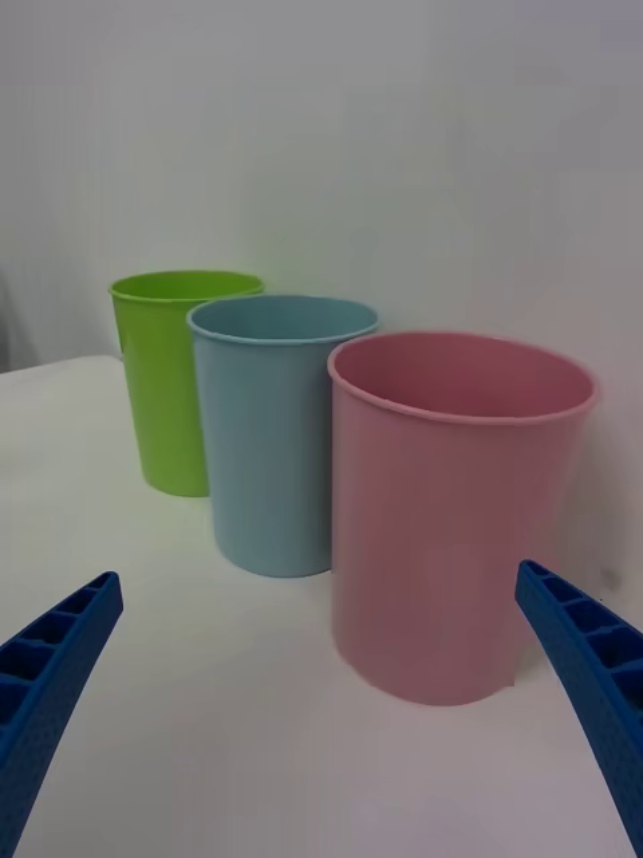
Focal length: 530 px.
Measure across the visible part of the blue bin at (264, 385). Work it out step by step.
Real size ≈ 26.6 cm
Opposite edges: (282, 295), (282, 575)
Apparent size = 575 - 295 = 280 px
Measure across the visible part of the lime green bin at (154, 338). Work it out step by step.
Real size ≈ 23.0 cm
Opposite edges: (140, 457), (191, 271)
Apparent size = sqrt((191 - 140)^2 + (457 - 271)^2) = 193 px
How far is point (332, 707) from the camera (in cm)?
35.8
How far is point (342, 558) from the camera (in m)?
0.363
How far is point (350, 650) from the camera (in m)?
0.386
